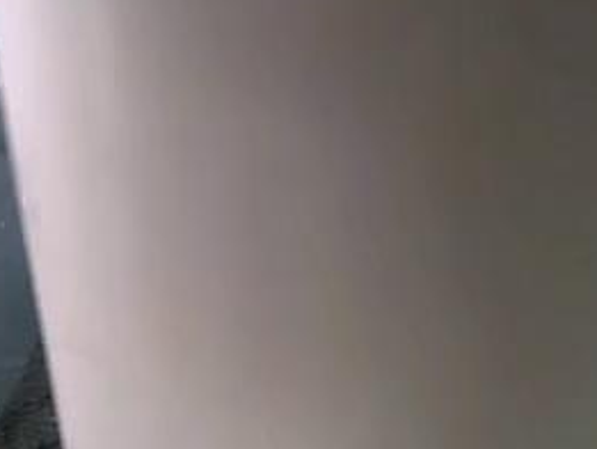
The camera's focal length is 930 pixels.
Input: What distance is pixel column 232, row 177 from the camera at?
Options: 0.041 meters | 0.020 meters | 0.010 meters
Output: 0.041 meters
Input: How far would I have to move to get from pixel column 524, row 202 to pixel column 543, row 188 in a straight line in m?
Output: 0.001 meters
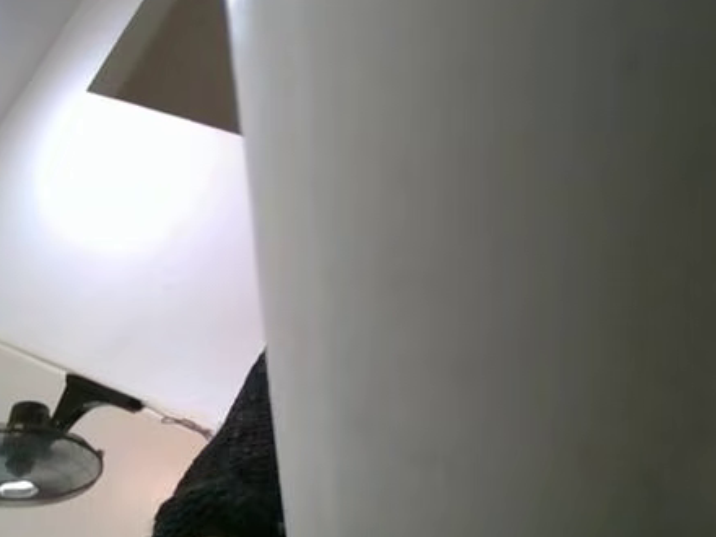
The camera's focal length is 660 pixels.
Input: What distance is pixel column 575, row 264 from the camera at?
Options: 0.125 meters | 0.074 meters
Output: 0.074 meters
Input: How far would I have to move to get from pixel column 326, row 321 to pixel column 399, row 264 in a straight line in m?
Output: 0.013 meters
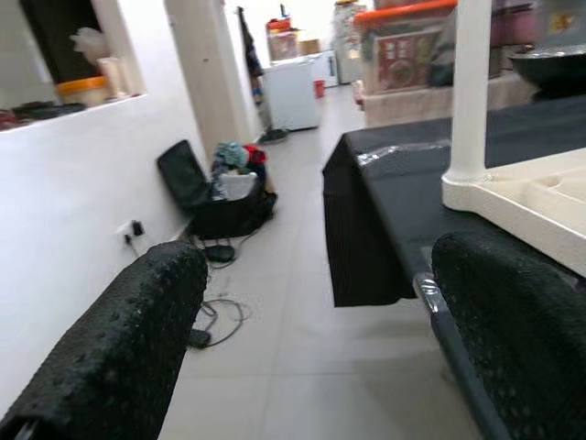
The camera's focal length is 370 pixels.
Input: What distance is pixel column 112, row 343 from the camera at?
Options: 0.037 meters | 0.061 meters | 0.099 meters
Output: 0.061 meters
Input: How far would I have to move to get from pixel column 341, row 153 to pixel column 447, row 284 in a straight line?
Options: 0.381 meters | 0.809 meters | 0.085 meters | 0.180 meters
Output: 0.809 meters
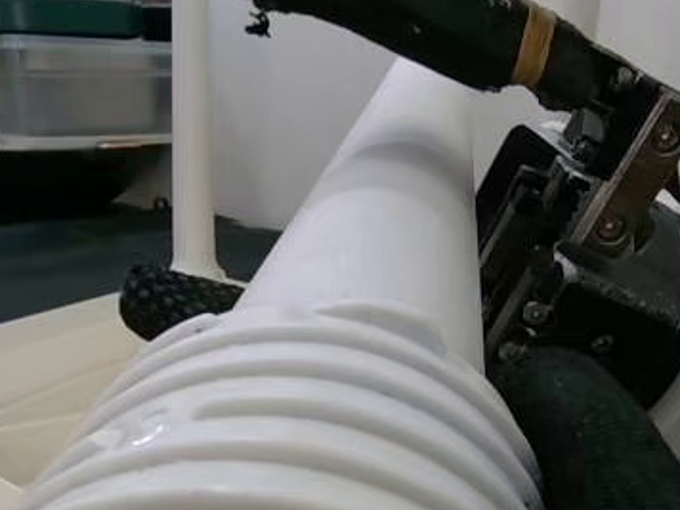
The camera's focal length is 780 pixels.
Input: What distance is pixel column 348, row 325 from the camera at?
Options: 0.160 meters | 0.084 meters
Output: 0.084 meters
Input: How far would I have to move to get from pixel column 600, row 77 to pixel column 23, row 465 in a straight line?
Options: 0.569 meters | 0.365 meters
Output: 0.365 meters
